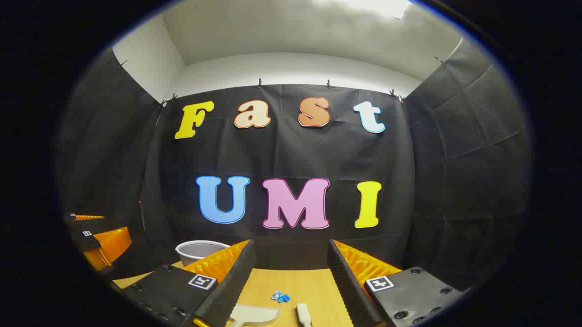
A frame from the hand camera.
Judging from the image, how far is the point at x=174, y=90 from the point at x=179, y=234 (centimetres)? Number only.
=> 154.5
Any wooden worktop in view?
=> yep
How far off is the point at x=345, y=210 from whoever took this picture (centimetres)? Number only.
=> 77.0
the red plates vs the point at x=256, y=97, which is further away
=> no red plates in view
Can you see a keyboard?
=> nope
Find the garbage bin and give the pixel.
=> x=198, y=251
